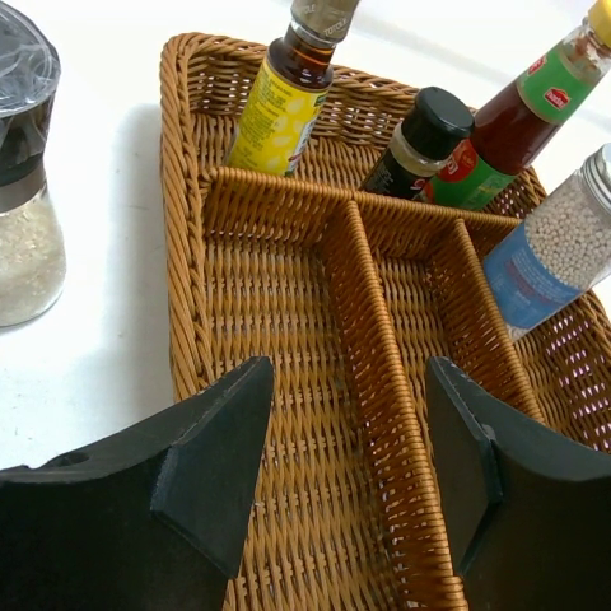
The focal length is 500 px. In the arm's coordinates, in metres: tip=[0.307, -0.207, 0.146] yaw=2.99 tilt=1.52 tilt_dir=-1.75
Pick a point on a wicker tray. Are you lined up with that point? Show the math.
Wicker tray: pixel (322, 276)
Spot straight below the gripper: (234, 484)
Offset right in the picture ≈ 0.036 m
Offset up in the picture ≈ 0.137 m
Picture right, in the arm's axes = (cos(yaw), sin(yaw)) = (cos(2.99), sin(2.99)) = (-0.989, 0.151)
Picture up, in the arm's axes = (-sin(yaw), cos(yaw)) = (-0.151, -0.989)
Move = offset right × picture right + offset up × picture up = 0.036 × (-0.989, 0.151) + 0.137 × (-0.151, -0.989) = (-0.056, -0.130) m
Goal = tip + move = (0.307, -0.207) + (-0.056, -0.130) = (0.251, -0.337) m
Length of the move = √((-0.056)² + (-0.130)²) = 0.142 m
Lined up (within 0.02 m)? 0.142 ≥ 0.02, so no
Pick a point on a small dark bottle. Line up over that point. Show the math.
Small dark bottle: pixel (438, 124)
Spot straight below the gripper: (234, 484)
Offset right in the picture ≈ 0.061 m
Offset up in the picture ≈ 0.184 m
Picture right, in the arm's axes = (cos(yaw), sin(yaw)) = (cos(2.99), sin(2.99)) = (-0.989, 0.151)
Picture up, in the arm's axes = (-sin(yaw), cos(yaw)) = (-0.151, -0.989)
Move = offset right × picture right + offset up × picture up = 0.061 × (-0.989, 0.151) + 0.184 × (-0.151, -0.989) = (-0.088, -0.173) m
Goal = tip + move = (0.307, -0.207) + (-0.088, -0.173) = (0.219, -0.380) m
Length of the move = √((-0.088)² + (-0.173)²) = 0.194 m
Lined up already (within 0.02 m)? 0.194 ≥ 0.02, so no
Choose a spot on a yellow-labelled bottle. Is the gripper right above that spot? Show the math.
Yellow-labelled bottle: pixel (288, 94)
Spot straight below the gripper: (234, 484)
Offset right in the picture ≈ -0.026 m (measured in the arm's xy plane; from this camera angle, the point appears right of the landing spot)
Offset up in the picture ≈ 0.167 m
Picture right, in the arm's axes = (cos(yaw), sin(yaw)) = (cos(2.99), sin(2.99)) = (-0.989, 0.151)
Picture up, in the arm's axes = (-sin(yaw), cos(yaw)) = (-0.151, -0.989)
Move = offset right × picture right + offset up × picture up = -0.026 × (-0.989, 0.151) + 0.167 × (-0.151, -0.989) = (0.000, -0.169) m
Goal = tip + move = (0.307, -0.207) + (0.000, -0.169) = (0.307, -0.376) m
Length of the move = √(0.000² + (-0.169)²) = 0.169 m
Lined up (within 0.02 m)? 0.169 ≥ 0.02, so no
